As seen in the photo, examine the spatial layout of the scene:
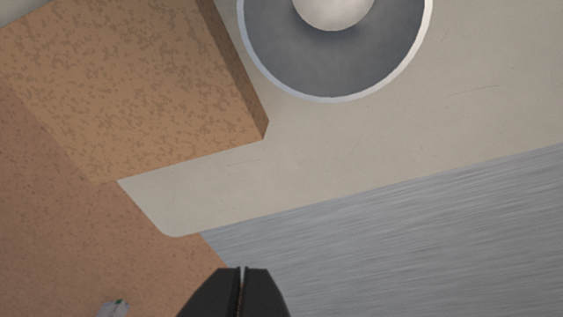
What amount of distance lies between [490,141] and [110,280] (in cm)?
188.1

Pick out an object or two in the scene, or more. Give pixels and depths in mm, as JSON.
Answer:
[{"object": "box", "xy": [132, 82], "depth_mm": 238}]

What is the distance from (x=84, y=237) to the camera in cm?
155.1

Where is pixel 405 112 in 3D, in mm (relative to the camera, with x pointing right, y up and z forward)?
(91, 34, 255)

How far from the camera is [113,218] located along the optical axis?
145.0cm

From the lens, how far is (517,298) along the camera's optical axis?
14.07 inches

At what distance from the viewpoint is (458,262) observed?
339mm

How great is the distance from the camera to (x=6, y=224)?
157.9cm

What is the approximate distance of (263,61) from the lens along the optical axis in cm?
17.1

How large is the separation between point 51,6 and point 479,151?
309 mm

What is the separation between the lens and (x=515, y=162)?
267 mm

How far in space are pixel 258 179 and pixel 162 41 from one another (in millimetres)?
141

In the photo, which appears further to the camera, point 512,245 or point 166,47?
point 512,245

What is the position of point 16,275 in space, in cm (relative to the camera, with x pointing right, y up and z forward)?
(-138.4, -60.8, 182.5)

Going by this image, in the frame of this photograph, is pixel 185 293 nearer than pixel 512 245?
No

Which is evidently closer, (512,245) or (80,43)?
(80,43)

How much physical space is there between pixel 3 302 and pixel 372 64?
2633 mm

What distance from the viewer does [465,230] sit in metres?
0.31
